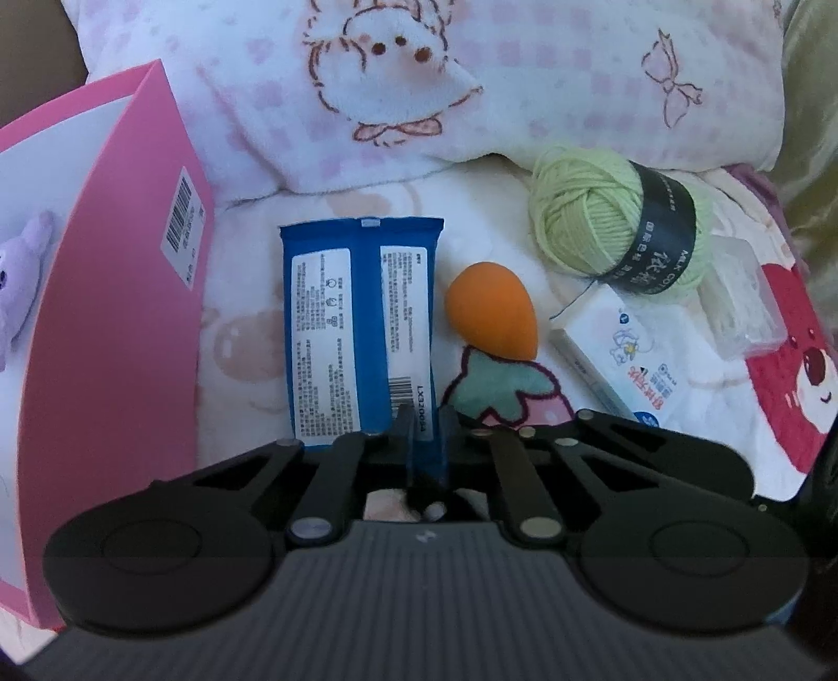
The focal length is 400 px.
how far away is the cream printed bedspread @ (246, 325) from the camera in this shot 187 mm
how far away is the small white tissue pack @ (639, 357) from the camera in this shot 180 mm
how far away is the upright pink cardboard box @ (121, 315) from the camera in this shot 104 mm
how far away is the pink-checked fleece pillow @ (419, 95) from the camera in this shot 192 mm
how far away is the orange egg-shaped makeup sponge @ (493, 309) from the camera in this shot 175 mm
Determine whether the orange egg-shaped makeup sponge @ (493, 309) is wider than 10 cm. Nope
